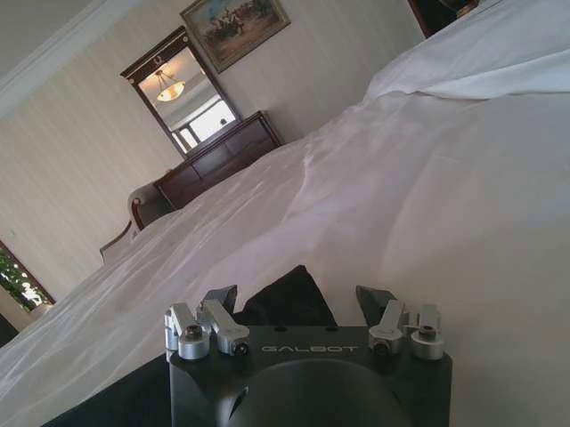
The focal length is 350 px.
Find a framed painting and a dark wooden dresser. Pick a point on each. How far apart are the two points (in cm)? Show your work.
Framed painting: pixel (228, 27), depth ≈ 304.4 cm
Dark wooden dresser: pixel (252, 138), depth ≈ 288.7 cm
Offset across the image ≈ 104.5 cm
Depth offset = 304.4 − 288.7 = 15.7 cm
Straight-line distance = √(offset across the image² + depth offset²) = √(104.5² + 15.7²) = 105.7 cm
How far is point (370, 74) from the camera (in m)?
3.101
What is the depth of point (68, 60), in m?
3.156
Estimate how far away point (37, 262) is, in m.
3.729
